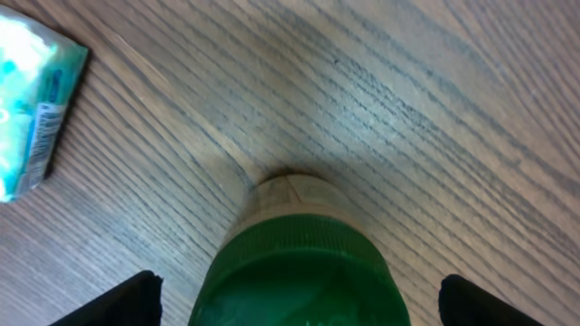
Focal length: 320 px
**Should you shift left or right to be lined up with the teal packet?**
Left

**My fingers vs the green-lidded jar: how far apart, left to right? No need to be exact.**
Left: 2 mm

**How much higher or lower than the tool line is the teal packet, as seen by the wrist camera? No need to be exact.**
Up: 62 mm

**In the approach direction, what's the distance between the fingertips and the teal packet? No need to be exact.**
58 mm

